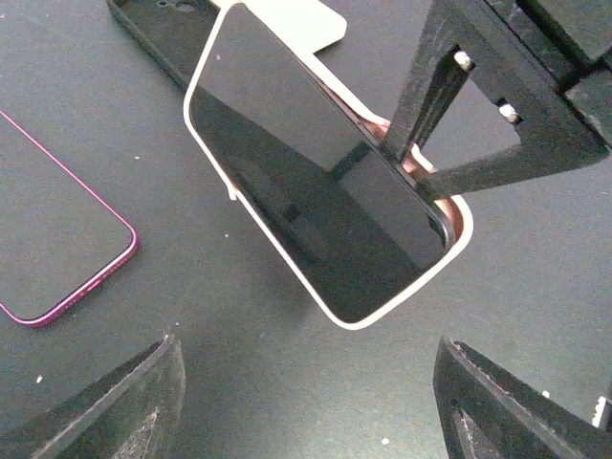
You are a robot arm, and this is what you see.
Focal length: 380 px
Prompt: What's the distance from my viewpoint to the spot at 540,29?
[A] 0.054 m
[B] 0.095 m
Response: B

Prompt: What's the distance from my viewpoint to the spot at 131,223?
[A] 0.443 m
[B] 0.222 m
[C] 0.886 m
Response: B

Prompt: What's the distance from my viewpoint to the spot at 25,73?
[A] 0.266 m
[B] 0.461 m
Response: A

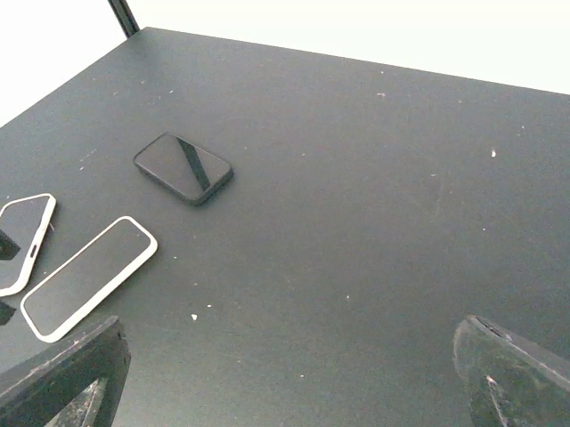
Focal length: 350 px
Prompt: What's the distance from my viewpoint to the spot at 346,60?
[A] 2.264 m
[B] 1.146 m
[C] 0.580 m
Response: C

Prompt: What's the distance from my viewpoint to the spot at 424,407?
[A] 0.553 m
[B] 0.268 m
Response: B

Prompt: What's the distance from my viewpoint to the spot at 184,58?
[A] 1.392 m
[B] 0.688 m
[C] 0.979 m
[D] 1.980 m
Response: B

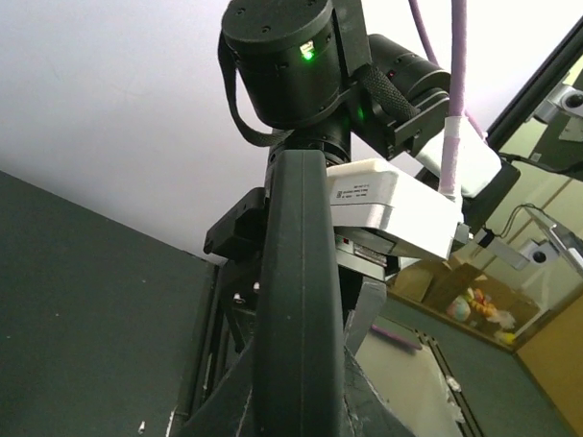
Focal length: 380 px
Prompt: What's the distance from my viewpoint to the spot at 405,362?
[A] 0.808 m
[B] 0.435 m
Response: A

Prompt: What's the distance from my viewpoint to the spot at 366,230?
[A] 0.143 m
[B] 0.263 m
[C] 0.486 m
Response: A

Prompt: What's the distance from my viewpoint to the spot at 568,417?
[A] 2.977 m
[B] 6.025 m
Response: A

